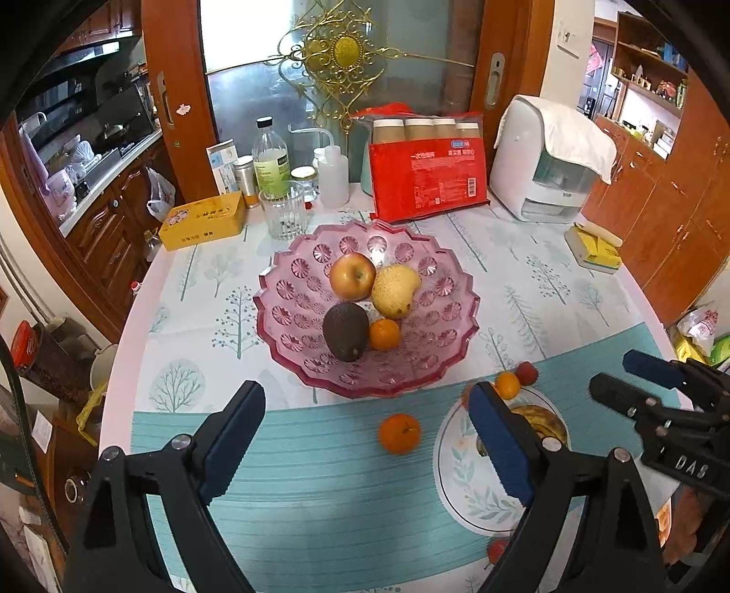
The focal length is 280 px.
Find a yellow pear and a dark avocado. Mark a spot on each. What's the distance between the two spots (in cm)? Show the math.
Yellow pear: pixel (396, 283), depth ≈ 34.7 cm
Dark avocado: pixel (346, 324), depth ≈ 32.0 cm
Difference in the image plane ≈ 7.9 cm
Depth difference = 34.7 - 32.0 = 2.7 cm
Total distance = sqrt(difference in the image plane^2 + depth difference^2) = sqrt(7.9^2 + 2.7^2) = 8.3 cm
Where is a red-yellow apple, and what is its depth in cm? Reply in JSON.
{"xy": [353, 273], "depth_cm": 36.7}
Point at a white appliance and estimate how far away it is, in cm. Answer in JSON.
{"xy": [541, 188], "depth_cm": 47.4}
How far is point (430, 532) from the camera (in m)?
0.227
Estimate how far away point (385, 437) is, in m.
0.271
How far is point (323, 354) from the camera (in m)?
0.333
